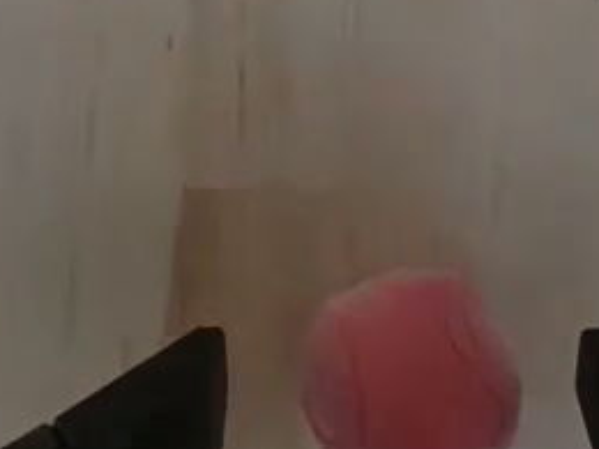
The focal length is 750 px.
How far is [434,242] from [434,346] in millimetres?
23

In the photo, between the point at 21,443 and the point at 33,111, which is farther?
the point at 33,111

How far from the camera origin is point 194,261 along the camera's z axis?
4.47 inches

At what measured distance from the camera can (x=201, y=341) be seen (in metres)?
0.099

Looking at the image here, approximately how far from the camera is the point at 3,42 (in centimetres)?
10.9

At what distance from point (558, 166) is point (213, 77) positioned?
0.054 metres

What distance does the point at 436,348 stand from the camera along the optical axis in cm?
9.5

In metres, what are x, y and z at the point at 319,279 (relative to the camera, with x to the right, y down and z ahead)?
(0.003, 0.008, 0.114)

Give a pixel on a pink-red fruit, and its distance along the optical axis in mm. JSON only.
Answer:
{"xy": [408, 385], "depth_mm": 94}

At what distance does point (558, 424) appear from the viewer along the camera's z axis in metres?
0.118

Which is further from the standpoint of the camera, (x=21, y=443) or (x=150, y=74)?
(x=150, y=74)

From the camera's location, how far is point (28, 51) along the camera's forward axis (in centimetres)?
10.9

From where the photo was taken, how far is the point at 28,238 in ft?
0.370

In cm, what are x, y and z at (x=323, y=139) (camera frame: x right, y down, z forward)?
(0.4, -1.3, 11.2)

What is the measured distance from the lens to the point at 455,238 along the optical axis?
0.373ft

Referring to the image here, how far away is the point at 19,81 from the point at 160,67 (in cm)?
2.0
